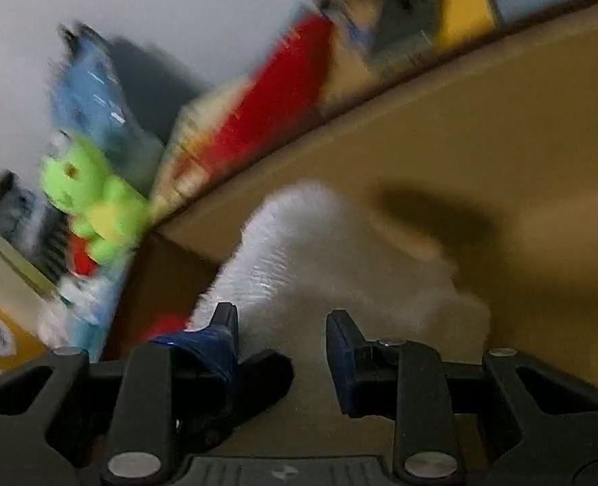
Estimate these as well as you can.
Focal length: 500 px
What distance is the spot at (x=299, y=66) from the camera at?
Options: 22.4 cm | 95.6 cm | 46.3 cm
Answer: 46.3 cm
Which lies at the greater depth: the spot at (x=591, y=245) or the spot at (x=1, y=170)?
Options: the spot at (x=591, y=245) | the spot at (x=1, y=170)
Answer: the spot at (x=1, y=170)
Is the gap between the camera and the spot at (x=156, y=283) smaller than 13 cm?
Options: Yes | No
Answer: No
